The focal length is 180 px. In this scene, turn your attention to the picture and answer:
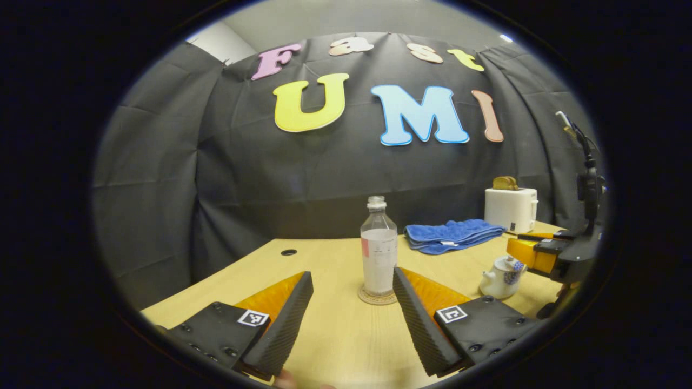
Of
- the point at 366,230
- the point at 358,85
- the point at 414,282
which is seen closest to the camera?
the point at 414,282

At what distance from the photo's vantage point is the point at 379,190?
1.906ft

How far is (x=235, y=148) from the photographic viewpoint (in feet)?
2.025

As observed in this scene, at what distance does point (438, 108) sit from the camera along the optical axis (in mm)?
522

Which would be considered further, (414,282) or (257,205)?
(257,205)

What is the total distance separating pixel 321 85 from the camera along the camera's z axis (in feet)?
1.866

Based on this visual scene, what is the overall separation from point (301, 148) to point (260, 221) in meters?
0.374

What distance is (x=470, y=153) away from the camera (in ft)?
1.736

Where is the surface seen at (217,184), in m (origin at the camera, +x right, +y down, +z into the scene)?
(-0.611, -0.063, 0.649)

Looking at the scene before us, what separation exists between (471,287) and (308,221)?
56.4cm

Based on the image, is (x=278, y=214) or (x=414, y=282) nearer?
(x=414, y=282)

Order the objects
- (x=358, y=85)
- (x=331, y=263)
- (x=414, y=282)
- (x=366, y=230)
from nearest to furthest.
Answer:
1. (x=414, y=282)
2. (x=366, y=230)
3. (x=331, y=263)
4. (x=358, y=85)

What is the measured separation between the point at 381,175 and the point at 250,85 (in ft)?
2.678

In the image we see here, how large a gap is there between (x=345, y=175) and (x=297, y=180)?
178 millimetres

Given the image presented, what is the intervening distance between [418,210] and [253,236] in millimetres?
685

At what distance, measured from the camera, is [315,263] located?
450 mm

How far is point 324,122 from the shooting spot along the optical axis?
0.569m

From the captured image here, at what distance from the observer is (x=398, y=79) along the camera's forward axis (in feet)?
1.721

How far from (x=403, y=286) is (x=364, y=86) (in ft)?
2.337

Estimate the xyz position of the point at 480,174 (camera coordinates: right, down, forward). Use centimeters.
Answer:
(53.0, -9.9, 53.3)

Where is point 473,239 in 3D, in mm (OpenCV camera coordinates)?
(394, 152, 418)

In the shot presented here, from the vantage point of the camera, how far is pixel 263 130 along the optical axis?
597mm

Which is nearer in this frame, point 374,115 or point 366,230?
point 366,230
